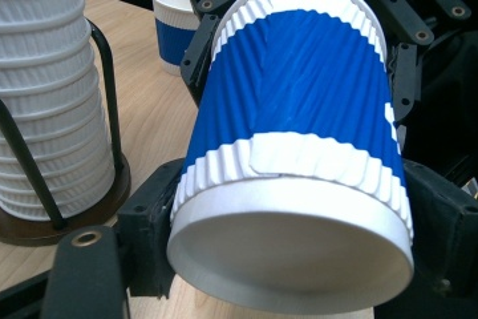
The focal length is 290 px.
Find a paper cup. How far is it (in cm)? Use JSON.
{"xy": [291, 235], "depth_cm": 5.9}
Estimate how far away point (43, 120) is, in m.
0.152
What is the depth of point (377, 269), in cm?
6.6
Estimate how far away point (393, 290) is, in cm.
6.9
